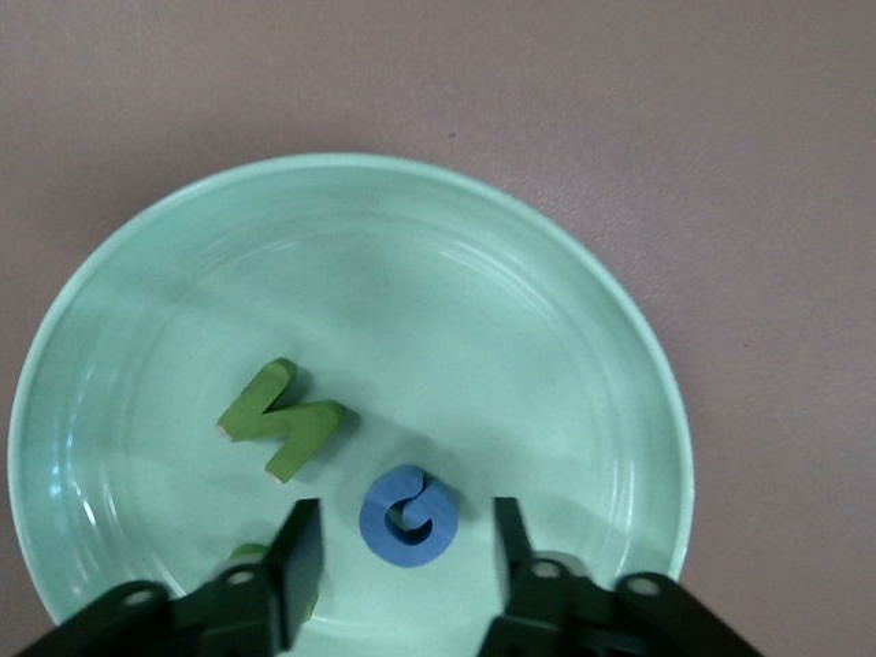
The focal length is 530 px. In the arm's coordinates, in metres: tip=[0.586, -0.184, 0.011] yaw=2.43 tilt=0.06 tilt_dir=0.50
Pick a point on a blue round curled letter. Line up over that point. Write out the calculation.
Blue round curled letter: pixel (408, 516)
Where the gripper would land: (407, 514)
Gap right in the picture ≈ 0.001 m
Gap up in the picture ≈ -0.001 m
Picture right, in the arm's axes = (cos(yaw), sin(yaw)) = (cos(2.43), sin(2.43)) = (-0.757, 0.653)
Picture up, in the arm's axes = (-sin(yaw), cos(yaw)) = (-0.653, -0.757)
Move = gap right × picture right + gap up × picture up = 0.001 × (-0.757, 0.653) + (-0.001) × (-0.653, -0.757) = (0.000, 0.001) m
Goal = tip + move = (0.586, -0.184) + (0.000, 0.001) = (0.586, -0.183) m
Distance to move = √(0.000² + 0.001²) = 0.001 m
Lined up before the move (within 0.02 m)? 0.001 < 0.02, so yes
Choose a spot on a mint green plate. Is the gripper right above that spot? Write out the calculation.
Mint green plate: pixel (494, 363)
Where the gripper would land: (407, 514)
Gap right in the picture ≈ 0.028 m
Gap up in the picture ≈ 0.048 m
Picture right, in the arm's axes = (cos(yaw), sin(yaw)) = (cos(2.43), sin(2.43)) = (-0.757, 0.653)
Picture up, in the arm's axes = (-sin(yaw), cos(yaw)) = (-0.653, -0.757)
Move = gap right × picture right + gap up × picture up = 0.028 × (-0.757, 0.653) + 0.048 × (-0.653, -0.757) = (-0.053, -0.018) m
Goal = tip + move = (0.586, -0.184) + (-0.053, -0.018) = (0.533, -0.202) m
Distance to move = √((-0.053)² + (-0.018)²) = 0.056 m
Lined up (within 0.02 m)? 0.056 ≥ 0.02, so no
